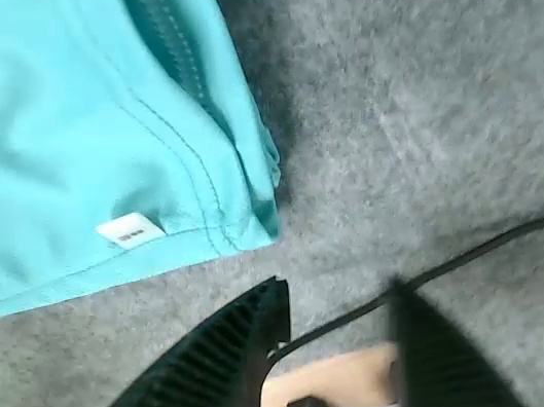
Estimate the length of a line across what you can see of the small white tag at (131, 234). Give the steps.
Real size ~ 1.2 cm
Endpoints: (124, 215), (136, 246)
Size in the image = sqrt((136 - 124)**2 + (246 - 215)**2) = 33 px
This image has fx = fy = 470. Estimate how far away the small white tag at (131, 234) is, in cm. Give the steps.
Depth = focal length * real size / size in the image = 470 * 1.2 / 33 = 17.1 cm
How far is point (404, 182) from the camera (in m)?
0.162
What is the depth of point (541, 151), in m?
0.154
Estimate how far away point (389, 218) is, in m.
0.169
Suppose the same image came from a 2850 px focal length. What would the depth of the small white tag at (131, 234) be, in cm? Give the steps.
Depth = focal length * real size / size in the image = 2850 * 1.2 / 33 = 103.6 cm
